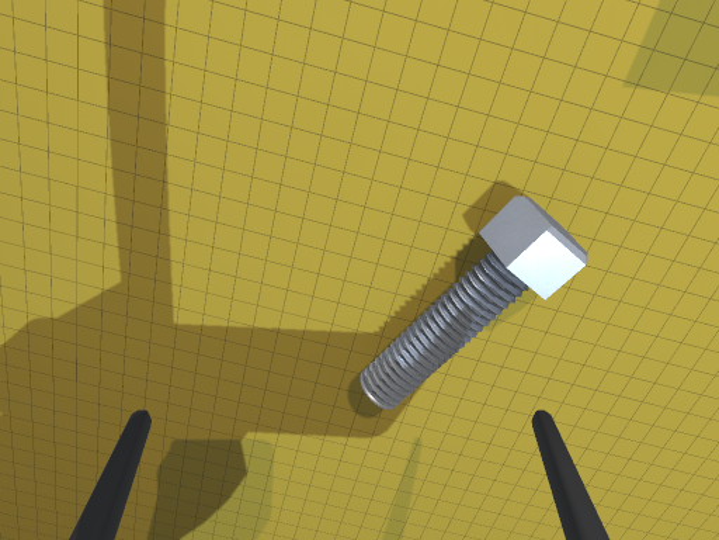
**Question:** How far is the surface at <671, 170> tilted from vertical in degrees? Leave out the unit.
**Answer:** 90

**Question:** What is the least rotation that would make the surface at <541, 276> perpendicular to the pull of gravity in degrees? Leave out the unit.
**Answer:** 0

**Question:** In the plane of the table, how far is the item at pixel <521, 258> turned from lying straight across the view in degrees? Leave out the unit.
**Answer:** 51

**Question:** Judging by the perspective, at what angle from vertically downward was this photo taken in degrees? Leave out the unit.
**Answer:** 26

